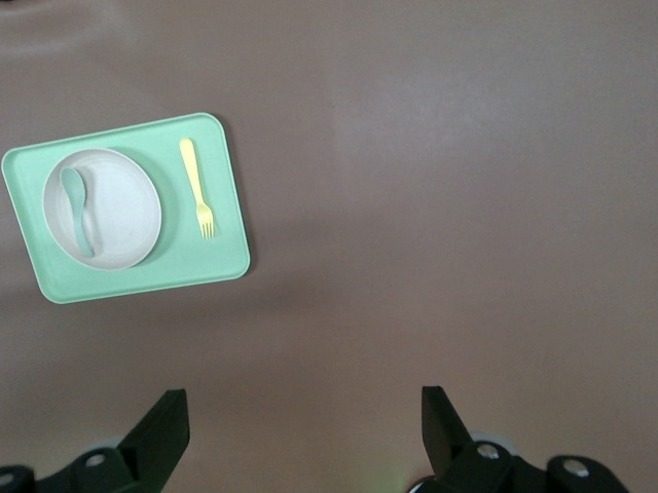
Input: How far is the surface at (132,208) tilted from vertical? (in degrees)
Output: Approximately 89°.
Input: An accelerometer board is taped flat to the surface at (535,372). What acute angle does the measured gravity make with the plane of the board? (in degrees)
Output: Approximately 90°.
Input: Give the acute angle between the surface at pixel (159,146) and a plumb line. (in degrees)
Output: Approximately 90°.
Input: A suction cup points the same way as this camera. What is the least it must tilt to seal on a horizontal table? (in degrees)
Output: Approximately 12°.
